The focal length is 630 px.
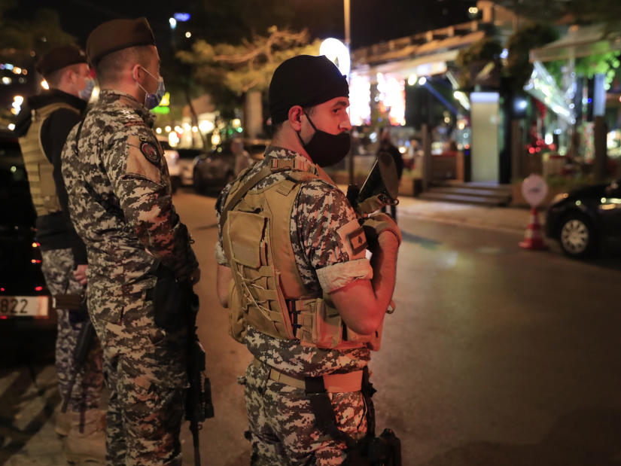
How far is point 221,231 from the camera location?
208cm

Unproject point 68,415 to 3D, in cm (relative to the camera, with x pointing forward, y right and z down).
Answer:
(374, -143, 108)

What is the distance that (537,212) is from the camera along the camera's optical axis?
32.6 feet

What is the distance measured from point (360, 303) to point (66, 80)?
104 inches

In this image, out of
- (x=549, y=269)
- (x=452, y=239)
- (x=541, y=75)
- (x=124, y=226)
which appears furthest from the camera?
(x=541, y=75)

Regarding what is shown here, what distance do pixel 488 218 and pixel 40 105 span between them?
437 inches

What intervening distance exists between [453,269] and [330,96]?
6.85 metres

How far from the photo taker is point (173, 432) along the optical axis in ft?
8.97

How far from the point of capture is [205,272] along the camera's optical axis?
8334 mm

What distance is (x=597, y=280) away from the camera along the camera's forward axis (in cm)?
772

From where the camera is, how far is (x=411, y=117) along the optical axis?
126 feet

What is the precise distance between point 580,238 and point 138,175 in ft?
26.3

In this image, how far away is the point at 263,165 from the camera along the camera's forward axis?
1975 millimetres

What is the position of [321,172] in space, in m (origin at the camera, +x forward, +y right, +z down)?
(1.93, 0.03, -0.19)

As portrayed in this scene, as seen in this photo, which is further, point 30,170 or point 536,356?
point 536,356

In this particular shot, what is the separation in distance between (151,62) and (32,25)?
2704cm

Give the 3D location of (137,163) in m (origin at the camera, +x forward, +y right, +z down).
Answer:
(2.44, -0.67, -0.27)

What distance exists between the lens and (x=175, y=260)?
8.40 ft

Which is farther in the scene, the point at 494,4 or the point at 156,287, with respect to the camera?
the point at 494,4

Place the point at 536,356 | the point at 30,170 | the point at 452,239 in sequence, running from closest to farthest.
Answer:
the point at 30,170, the point at 536,356, the point at 452,239

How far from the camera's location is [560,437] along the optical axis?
146 inches

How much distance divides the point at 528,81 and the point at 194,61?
16450 millimetres

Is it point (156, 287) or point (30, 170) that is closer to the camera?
point (156, 287)
